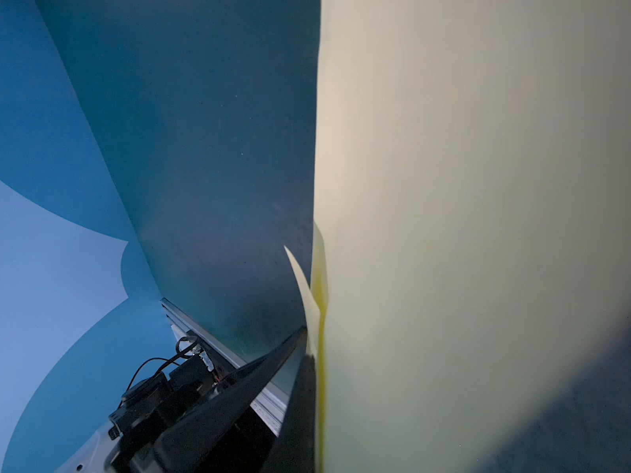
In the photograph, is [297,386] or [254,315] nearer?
[297,386]

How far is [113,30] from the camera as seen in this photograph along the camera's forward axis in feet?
0.849

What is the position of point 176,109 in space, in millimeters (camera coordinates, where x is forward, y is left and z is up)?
(220, 120, 104)

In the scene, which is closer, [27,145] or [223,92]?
[223,92]

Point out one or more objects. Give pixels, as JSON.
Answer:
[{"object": "plane", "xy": [460, 205]}]

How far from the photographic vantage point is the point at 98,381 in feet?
2.033

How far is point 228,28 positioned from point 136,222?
545mm

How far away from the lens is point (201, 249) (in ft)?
1.020

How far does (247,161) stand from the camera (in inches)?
6.87

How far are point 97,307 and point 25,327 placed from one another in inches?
4.57

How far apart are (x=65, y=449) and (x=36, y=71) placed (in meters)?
0.756

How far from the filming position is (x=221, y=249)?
10.49 inches

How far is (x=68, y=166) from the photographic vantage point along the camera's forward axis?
54.6 cm

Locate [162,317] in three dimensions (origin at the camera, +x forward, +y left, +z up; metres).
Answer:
(0.699, 0.405, -0.198)

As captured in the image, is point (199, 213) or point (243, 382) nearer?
point (243, 382)

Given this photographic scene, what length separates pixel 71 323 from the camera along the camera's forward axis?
577 millimetres

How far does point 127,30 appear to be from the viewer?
234 millimetres

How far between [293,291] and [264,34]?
0.149 meters
